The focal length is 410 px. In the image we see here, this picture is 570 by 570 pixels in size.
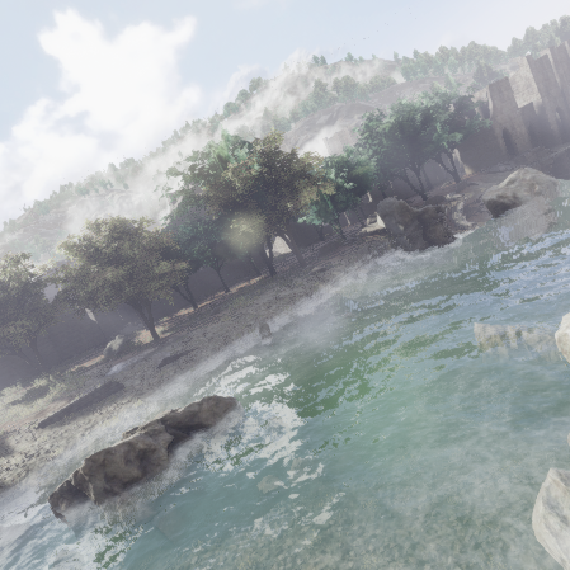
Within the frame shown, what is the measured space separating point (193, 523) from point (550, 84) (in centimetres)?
6952

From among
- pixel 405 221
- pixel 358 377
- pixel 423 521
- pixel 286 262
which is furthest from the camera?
pixel 286 262

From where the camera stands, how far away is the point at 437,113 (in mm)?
44685

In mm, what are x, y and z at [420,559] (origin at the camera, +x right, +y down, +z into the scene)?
(2460, 4975, 7592)

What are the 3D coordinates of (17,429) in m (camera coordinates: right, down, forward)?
(-12.59, 6.78, 19.01)

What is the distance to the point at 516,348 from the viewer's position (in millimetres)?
12385

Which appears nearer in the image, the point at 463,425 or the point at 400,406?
the point at 463,425

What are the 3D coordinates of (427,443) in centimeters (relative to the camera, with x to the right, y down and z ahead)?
(358, 400, 1048)

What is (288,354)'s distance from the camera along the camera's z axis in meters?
19.9

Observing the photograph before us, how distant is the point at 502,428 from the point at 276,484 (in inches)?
228

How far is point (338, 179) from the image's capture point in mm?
36897

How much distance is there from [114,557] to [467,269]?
831 inches

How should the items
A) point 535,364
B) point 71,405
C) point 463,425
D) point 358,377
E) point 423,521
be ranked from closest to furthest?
point 423,521, point 463,425, point 535,364, point 358,377, point 71,405

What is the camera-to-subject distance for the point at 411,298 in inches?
856

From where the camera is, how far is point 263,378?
60.3 feet

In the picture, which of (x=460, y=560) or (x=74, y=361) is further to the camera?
(x=74, y=361)

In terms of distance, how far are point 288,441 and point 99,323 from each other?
2950 centimetres

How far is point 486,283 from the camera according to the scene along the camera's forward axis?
796 inches

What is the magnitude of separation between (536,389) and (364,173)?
33.4 m

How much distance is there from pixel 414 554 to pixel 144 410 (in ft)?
45.0

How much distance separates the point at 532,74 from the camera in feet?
180

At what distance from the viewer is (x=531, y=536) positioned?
7.37m

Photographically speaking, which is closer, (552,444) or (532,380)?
(552,444)
